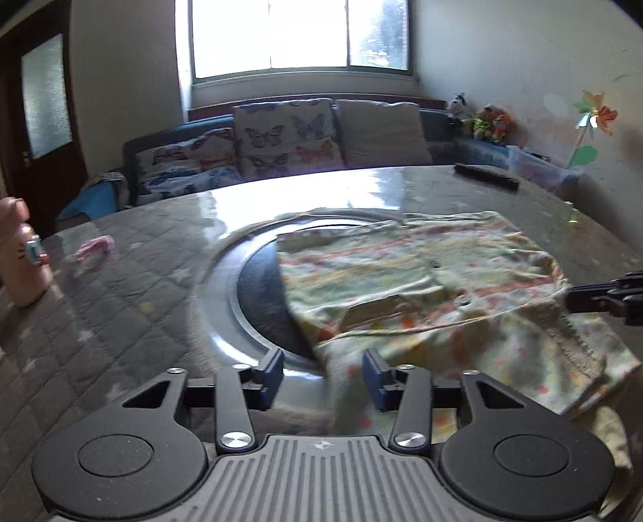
dark round inset pixel:
column 261, row 292
the spot at column 150, row 260 depth estimate:
0.346 m.
